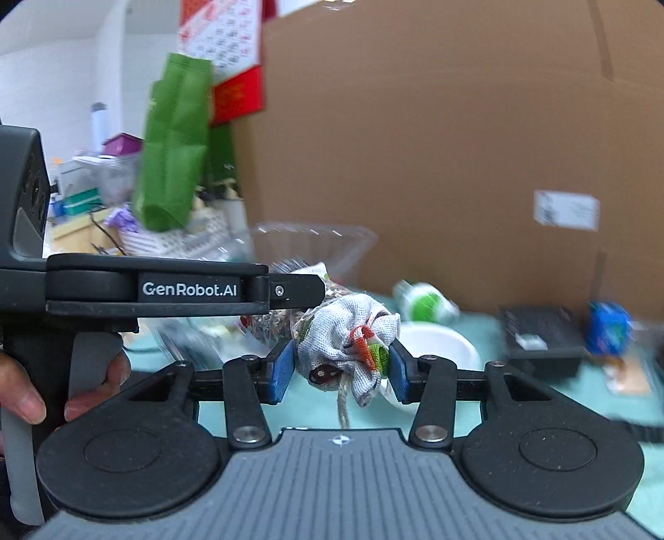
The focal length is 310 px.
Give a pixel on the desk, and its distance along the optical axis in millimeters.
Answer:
(487, 339), 377 millimeters

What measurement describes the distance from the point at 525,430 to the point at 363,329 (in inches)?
3.44

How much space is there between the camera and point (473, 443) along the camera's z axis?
0.05 meters

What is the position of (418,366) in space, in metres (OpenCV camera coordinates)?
(0.026, 0.033, 0.099)

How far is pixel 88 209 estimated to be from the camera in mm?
826

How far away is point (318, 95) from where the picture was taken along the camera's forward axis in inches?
17.60

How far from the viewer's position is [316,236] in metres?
0.52

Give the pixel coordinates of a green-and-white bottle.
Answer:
(423, 301)

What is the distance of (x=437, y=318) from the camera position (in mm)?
417

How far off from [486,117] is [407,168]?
0.444 feet

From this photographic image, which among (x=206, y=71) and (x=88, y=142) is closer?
(x=206, y=71)

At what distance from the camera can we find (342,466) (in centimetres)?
4.9

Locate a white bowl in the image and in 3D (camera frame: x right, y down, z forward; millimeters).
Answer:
(440, 345), at (113, 87, 334)

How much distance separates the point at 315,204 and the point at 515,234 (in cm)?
33.2

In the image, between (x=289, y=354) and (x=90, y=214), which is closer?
(x=289, y=354)

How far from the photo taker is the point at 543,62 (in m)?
0.25

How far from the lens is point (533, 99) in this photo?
279 mm

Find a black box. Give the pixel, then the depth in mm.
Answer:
(540, 332), 300 mm

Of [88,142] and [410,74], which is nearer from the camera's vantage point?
[410,74]

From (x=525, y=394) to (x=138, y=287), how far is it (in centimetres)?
12.0

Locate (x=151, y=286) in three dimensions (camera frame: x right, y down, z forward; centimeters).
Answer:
(-6.0, 0.6, 8.4)
